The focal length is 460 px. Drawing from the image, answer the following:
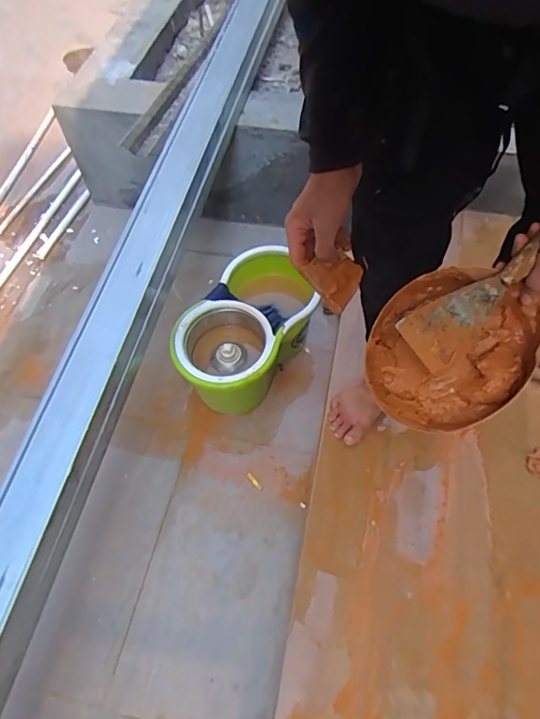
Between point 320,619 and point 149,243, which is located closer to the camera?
point 320,619

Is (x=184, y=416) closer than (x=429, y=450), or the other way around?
(x=429, y=450)

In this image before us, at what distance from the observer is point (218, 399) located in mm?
1254

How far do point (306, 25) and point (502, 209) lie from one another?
1.143 meters

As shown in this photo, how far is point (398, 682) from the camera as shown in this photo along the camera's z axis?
2.652 ft

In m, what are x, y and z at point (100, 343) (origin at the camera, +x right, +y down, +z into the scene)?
(-0.312, -0.029, 0.853)

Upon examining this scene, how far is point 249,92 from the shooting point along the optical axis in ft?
4.549

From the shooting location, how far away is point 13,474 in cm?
74.0

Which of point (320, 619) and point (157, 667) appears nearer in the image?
point (320, 619)

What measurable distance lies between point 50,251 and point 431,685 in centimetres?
179.3

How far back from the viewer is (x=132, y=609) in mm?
1020

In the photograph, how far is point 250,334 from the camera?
4.155ft

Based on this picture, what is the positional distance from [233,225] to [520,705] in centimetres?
141.9

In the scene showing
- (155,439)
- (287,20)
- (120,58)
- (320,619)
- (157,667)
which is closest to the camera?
(320,619)

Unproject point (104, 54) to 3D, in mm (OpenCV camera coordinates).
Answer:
(-538, -995, 1505)

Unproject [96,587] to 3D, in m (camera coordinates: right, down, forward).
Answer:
(-0.382, 0.504, 1.020)

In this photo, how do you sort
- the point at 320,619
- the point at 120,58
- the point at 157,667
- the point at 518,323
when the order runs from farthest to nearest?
the point at 120,58, the point at 157,667, the point at 320,619, the point at 518,323

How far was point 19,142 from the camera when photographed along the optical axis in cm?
218.4

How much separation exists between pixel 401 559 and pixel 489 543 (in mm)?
181

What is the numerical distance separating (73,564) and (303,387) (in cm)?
70.8

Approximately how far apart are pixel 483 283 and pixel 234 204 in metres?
1.174

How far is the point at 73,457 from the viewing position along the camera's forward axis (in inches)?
29.45

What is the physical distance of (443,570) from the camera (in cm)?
90.1
